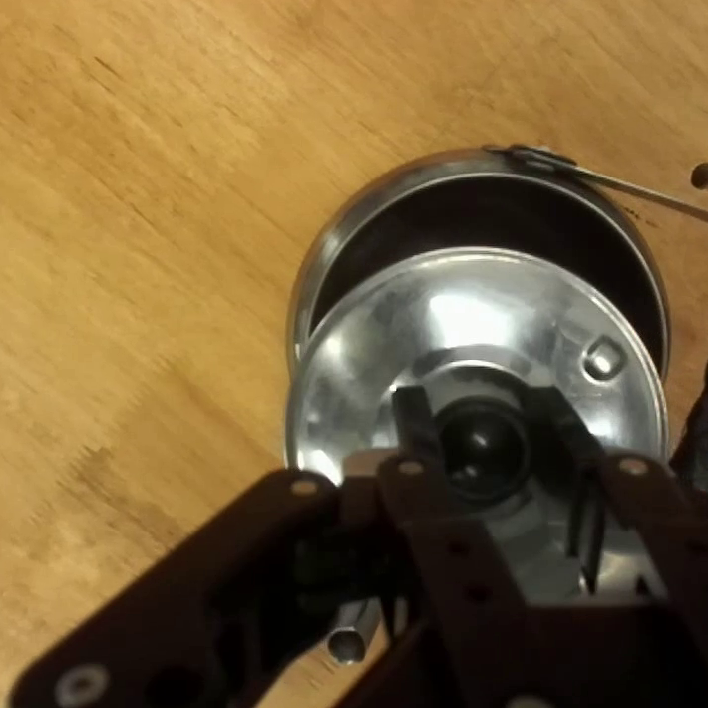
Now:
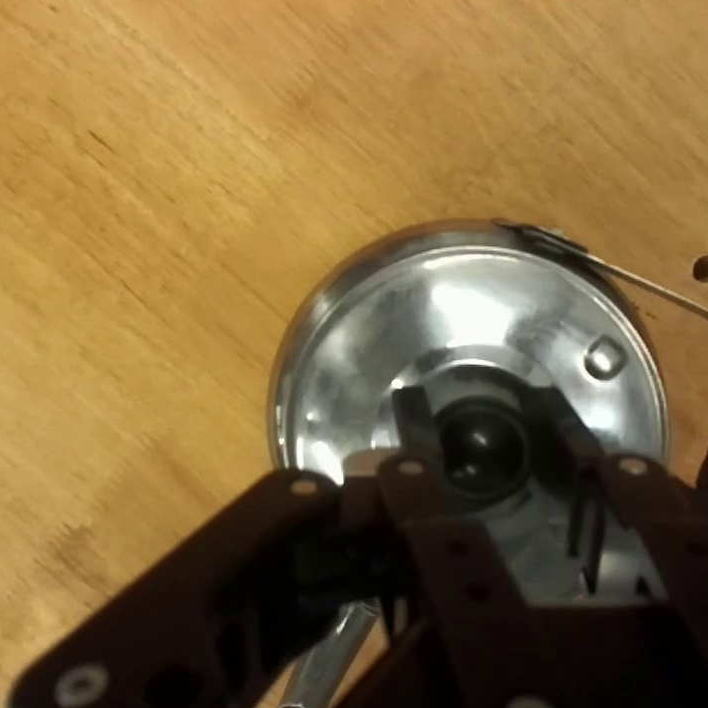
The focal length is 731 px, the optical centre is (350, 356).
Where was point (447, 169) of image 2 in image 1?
[449, 84]
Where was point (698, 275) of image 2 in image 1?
[696, 183]
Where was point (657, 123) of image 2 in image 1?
[655, 31]
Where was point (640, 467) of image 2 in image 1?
on the gripper
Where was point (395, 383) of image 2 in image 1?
moved
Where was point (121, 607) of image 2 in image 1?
on the gripper
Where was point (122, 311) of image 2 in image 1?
[133, 236]
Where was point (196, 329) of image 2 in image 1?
[207, 251]
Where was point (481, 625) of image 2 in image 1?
on the gripper
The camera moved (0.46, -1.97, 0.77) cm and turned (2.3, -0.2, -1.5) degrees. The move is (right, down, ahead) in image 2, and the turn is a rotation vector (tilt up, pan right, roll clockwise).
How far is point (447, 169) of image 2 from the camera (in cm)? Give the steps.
Same point in image 1: (449, 84)
Lens distortion: small
Corrected for the turn = (449, 84) rotated by (-2.3, 0.2, 1.5) degrees = (457, 119)
Shift in y = 119 − 169 = -50 px
Pixels from centre = 119 − 356 = -237 px
Depth = (focal length × move down − pixels from centre × move ahead) ÷ shift = (731 × (-1.97) − (-237) × 0.77) ÷ (-50) = (-1440.07 − (-182.49)) ÷ (-50) = -1257.58 ÷ (-50) = 25.2 cm
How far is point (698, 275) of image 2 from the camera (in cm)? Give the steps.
Same point in image 1: (696, 183)
Lens distortion: small
Corrected for the turn = (696, 183) rotated by (-2.3, 0.2, 1.5) degrees = (700, 222)
Shift in y = 222 − 275 = -53 px
Pixels from centre = 222 − 356 = -134 px
Depth = (focal length × move down − pixels from centre × move ahead) ÷ shift = (731 × (-1.97) − (-134) × 0.77) ÷ (-53) = (-1440.07 − (-103.18)) ÷ (-53) = -1336.89 ÷ (-53) = 25.2 cm
